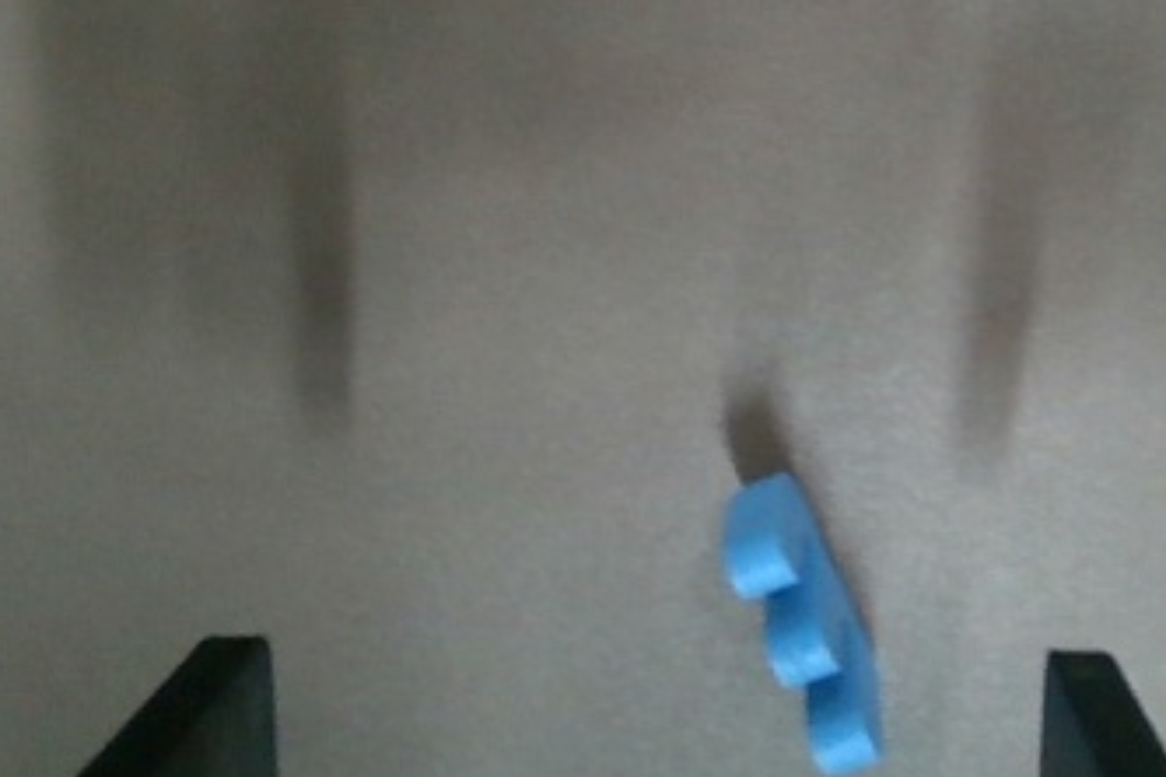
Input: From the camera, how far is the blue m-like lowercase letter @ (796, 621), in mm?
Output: Approximately 175 millimetres.
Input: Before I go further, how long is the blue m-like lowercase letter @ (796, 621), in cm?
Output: Approximately 4.0 centimetres.
